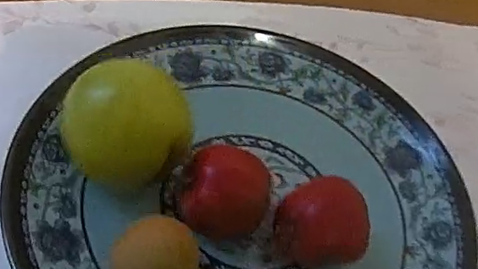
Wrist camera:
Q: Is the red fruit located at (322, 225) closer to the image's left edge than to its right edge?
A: no
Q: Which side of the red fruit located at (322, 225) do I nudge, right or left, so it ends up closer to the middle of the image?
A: right
